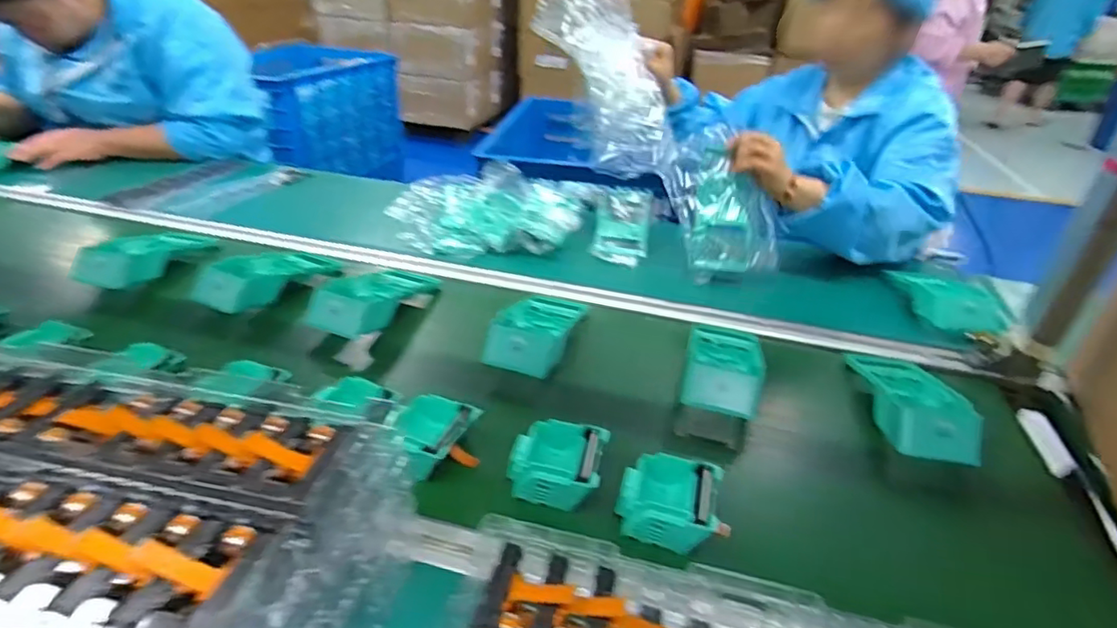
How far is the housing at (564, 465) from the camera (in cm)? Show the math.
Edge pixels: (509, 457), (600, 477)
True span ≈ 8.6 cm
Apparent span = √((600 − 509)² + (477 − 457)²) = 93 px
Focal length ≈ 590 px
Depth = focal length × true span ÷ apparent span = 590 × 8.6 ÷ 93 = 54.6 cm
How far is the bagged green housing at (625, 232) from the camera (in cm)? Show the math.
Edge pixels: (627, 188), (616, 264)
True span ≈ 13.6 cm
Apparent span = √((627 − 616)² + (264 − 188)²) = 77 px
Depth = focal length × true span ÷ apparent span = 590 × 13.6 ÷ 77 = 104.2 cm
